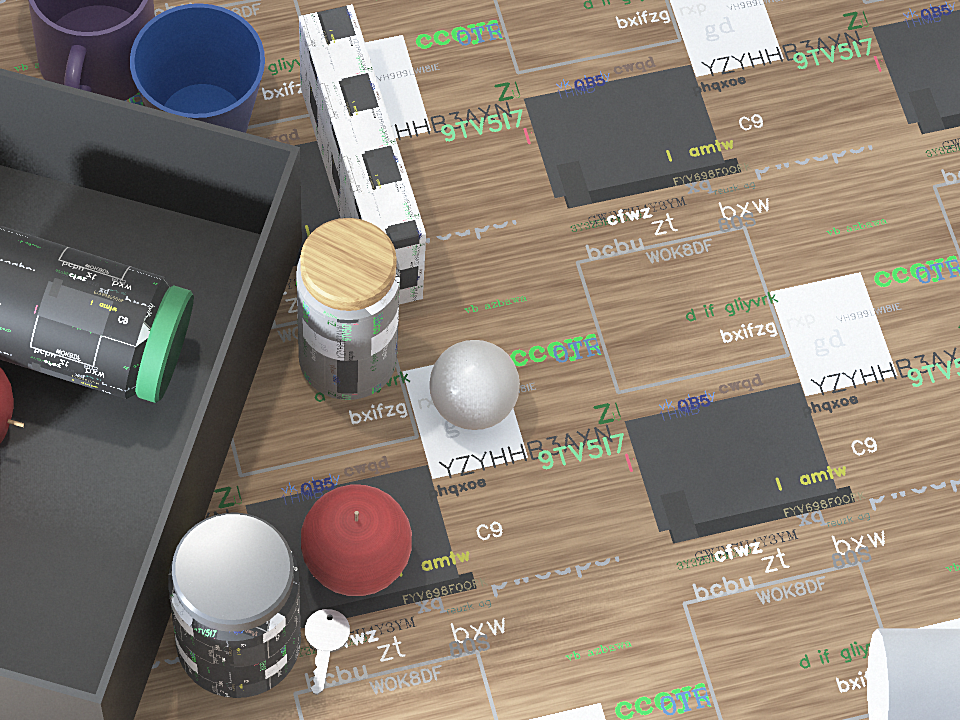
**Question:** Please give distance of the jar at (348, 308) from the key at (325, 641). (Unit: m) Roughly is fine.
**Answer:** 0.2 m

